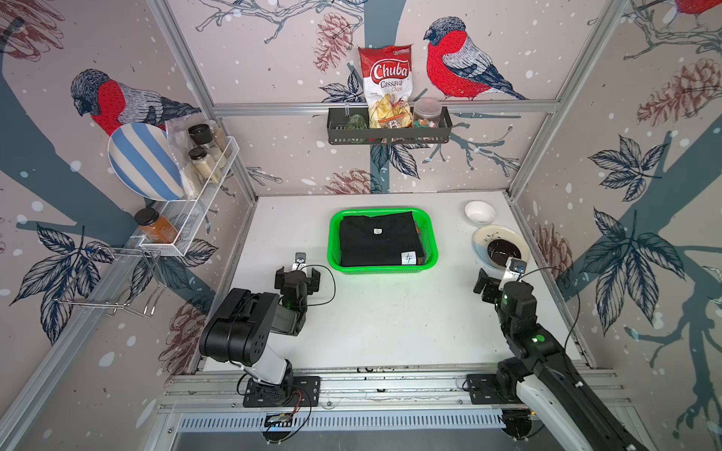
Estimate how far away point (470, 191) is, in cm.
128.8
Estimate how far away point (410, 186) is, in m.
1.261
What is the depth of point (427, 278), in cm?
94.8
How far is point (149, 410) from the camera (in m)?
0.699
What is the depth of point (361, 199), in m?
1.237
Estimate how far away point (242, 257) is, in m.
1.035
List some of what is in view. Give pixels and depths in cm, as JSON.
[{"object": "green plastic basket", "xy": [426, 220], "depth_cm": 103.0}, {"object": "black folded t-shirt", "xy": [384, 239], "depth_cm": 101.3}, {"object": "clear plastic bag", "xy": [180, 143], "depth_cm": 71.7}, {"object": "chrome wire hook rack", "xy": [141, 289], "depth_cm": 69.1}, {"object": "small white bowl", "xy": [478, 212], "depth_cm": 112.7}, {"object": "beige spice jar", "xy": [208, 169], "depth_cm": 78.4}]
